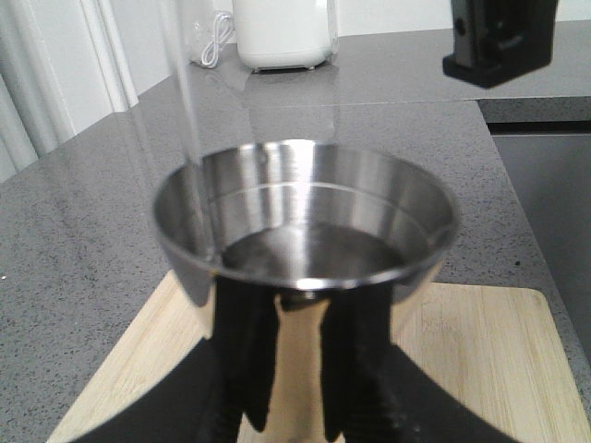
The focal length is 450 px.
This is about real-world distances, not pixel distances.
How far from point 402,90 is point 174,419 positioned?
2.576ft

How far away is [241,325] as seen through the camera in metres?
0.07

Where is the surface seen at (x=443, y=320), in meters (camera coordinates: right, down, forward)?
(0.095, 0.076, 0.295)

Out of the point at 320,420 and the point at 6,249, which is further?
the point at 6,249

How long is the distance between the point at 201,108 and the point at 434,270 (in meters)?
0.78

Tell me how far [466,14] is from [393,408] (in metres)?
0.09

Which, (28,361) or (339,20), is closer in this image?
(28,361)

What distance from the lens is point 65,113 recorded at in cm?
73.1

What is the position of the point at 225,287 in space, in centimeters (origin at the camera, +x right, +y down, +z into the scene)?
(-1.0, 1.3, 6.7)

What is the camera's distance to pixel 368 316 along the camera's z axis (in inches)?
2.70

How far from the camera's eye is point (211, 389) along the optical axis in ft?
0.24

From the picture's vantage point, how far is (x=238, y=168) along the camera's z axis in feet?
0.41

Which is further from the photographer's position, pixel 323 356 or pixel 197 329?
pixel 197 329

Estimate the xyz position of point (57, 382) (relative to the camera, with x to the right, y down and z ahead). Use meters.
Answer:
(-0.158, 0.120, 0.305)

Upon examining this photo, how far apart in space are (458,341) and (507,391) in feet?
0.13

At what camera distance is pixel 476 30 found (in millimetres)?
111

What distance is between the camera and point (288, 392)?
0.08 metres

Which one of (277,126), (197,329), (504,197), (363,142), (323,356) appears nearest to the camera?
(323,356)

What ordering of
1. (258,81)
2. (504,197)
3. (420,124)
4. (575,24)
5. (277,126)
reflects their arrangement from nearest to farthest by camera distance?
(504,197) → (420,124) → (277,126) → (258,81) → (575,24)

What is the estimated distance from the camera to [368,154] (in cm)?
12.6

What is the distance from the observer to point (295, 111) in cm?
75.1

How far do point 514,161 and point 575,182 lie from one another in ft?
0.30

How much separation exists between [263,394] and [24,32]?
0.74 metres
